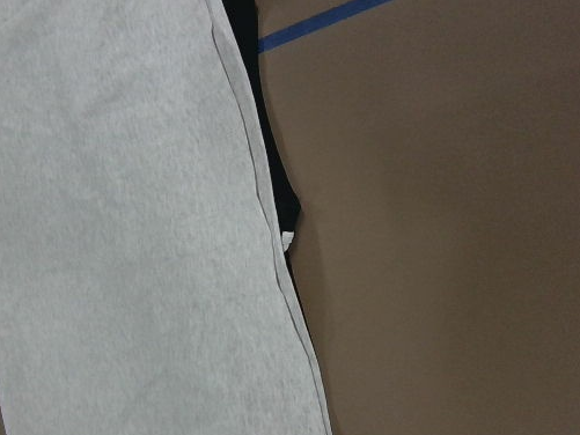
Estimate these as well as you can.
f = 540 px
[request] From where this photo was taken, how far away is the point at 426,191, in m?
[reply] 0.344 metres
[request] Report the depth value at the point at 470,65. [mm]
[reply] 328 millimetres
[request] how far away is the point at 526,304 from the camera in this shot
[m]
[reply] 0.326 metres
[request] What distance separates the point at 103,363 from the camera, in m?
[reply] 0.464 metres
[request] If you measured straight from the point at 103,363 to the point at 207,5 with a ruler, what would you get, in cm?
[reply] 31.1 centimetres
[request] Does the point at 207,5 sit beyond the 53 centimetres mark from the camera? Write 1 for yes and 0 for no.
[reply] 0
